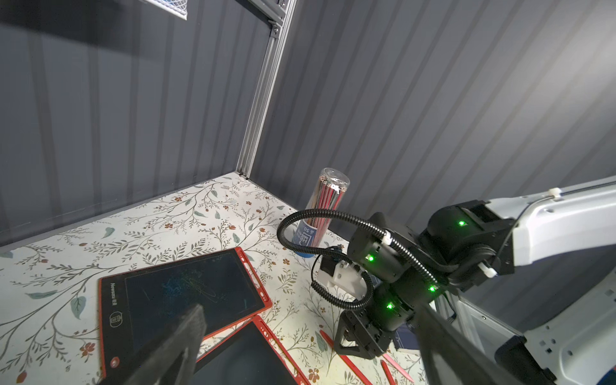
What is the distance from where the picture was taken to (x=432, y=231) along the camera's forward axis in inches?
11.02

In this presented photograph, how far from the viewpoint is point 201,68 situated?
469 mm

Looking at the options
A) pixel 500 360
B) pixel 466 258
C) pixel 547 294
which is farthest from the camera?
pixel 547 294

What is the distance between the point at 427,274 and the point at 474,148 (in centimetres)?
43.1

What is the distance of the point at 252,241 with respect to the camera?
1.636ft

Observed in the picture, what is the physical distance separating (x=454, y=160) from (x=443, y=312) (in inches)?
14.40

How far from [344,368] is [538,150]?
1.960ft

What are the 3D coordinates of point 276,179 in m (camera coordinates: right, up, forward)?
(-0.110, 0.042, 0.762)

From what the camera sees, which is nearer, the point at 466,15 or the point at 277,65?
the point at 466,15

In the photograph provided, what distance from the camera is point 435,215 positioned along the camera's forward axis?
11.26 inches

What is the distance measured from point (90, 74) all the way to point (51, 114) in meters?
0.074

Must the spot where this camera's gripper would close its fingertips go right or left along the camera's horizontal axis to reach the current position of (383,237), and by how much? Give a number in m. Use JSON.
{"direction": "right", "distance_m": 0.085}

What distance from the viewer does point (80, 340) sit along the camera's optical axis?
257 mm

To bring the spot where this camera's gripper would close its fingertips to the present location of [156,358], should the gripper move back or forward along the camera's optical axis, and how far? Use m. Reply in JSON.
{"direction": "back", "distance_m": 0.029}

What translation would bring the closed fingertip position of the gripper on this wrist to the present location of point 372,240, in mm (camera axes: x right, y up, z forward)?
(75, -3, 157)

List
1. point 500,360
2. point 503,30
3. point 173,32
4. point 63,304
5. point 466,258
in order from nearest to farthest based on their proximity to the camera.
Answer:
point 466,258, point 63,304, point 500,360, point 173,32, point 503,30

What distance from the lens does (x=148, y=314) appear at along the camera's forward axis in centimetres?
30.1

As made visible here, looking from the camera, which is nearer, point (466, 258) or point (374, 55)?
point (466, 258)

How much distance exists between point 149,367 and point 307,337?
1.169ft

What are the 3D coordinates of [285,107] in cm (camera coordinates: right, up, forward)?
(-6.9, 24.8, 67.5)

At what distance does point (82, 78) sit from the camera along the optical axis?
1.022 feet

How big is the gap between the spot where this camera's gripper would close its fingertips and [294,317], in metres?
0.333

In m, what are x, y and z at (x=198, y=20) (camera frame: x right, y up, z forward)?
(-0.211, 0.311, 0.416)

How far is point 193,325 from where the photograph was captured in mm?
86

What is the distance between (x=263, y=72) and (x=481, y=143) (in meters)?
0.610

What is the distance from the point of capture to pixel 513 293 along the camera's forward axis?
0.588 metres

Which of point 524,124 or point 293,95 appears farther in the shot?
point 293,95
